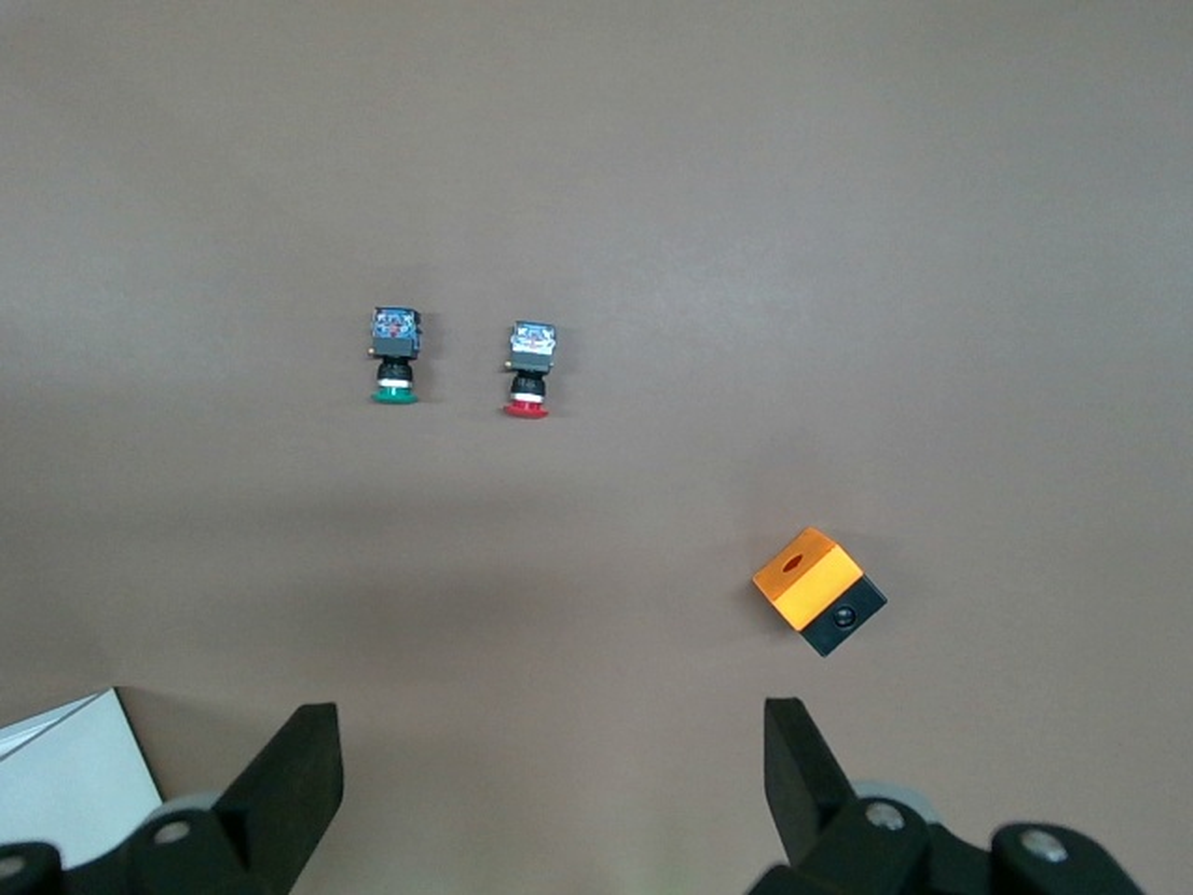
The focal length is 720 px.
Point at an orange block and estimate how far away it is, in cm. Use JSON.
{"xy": [813, 569], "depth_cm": 58.6}
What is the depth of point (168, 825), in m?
0.104
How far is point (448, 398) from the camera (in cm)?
64.2
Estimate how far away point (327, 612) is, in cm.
66.0
